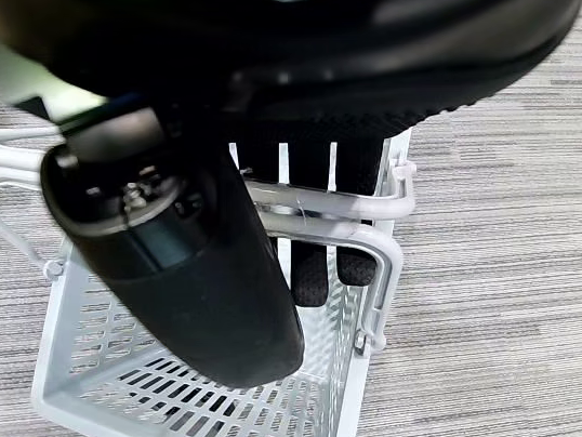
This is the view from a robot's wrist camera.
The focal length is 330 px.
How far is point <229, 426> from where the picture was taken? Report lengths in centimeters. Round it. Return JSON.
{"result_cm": 25}

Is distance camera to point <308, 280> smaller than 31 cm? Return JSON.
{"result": true}

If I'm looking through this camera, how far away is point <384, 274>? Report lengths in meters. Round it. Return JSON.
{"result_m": 0.13}

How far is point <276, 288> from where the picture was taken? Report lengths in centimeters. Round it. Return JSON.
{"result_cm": 8}

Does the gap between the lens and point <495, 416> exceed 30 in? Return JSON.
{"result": false}

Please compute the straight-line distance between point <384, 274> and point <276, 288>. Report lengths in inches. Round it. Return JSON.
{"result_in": 3}

